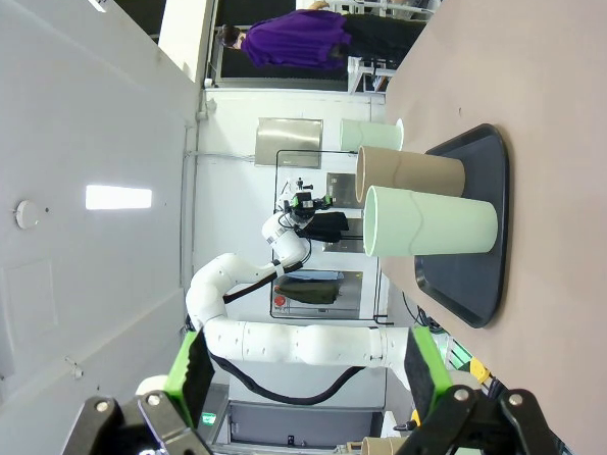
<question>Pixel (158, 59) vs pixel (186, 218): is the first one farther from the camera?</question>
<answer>no</answer>
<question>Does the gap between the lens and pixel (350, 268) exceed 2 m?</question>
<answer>yes</answer>
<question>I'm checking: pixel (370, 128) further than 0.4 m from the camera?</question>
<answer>yes</answer>
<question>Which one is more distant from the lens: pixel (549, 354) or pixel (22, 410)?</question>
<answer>pixel (22, 410)</answer>
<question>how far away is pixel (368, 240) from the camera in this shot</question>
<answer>0.47 m</answer>
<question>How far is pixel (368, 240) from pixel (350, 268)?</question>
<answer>3.81 m</answer>
